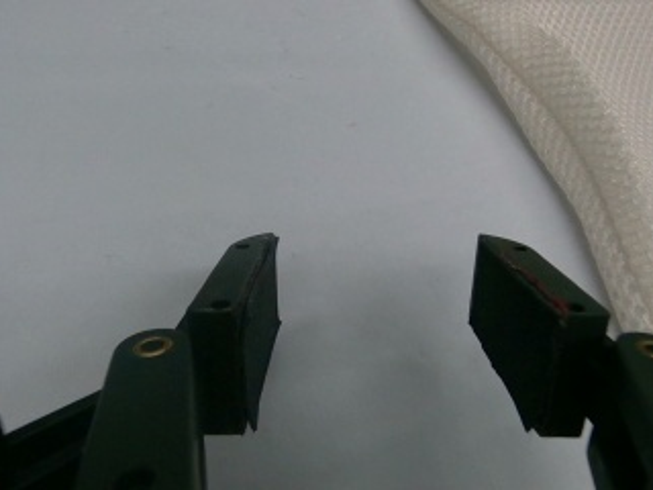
Does the spot at (562, 252) fall at a range of less than 0.3 m from the camera? (Y/N) Answer: Y
Using depth, how far is the spot at (380, 362) from the spot at (562, 252)? Answer: Straight line: 0.07 m.
What's the depth to the spot at (494, 166)? Answer: Looks like 0.16 m.
Which is farther out, the spot at (256, 76) or the spot at (572, 446)? Answer: The spot at (256, 76), I'd say.
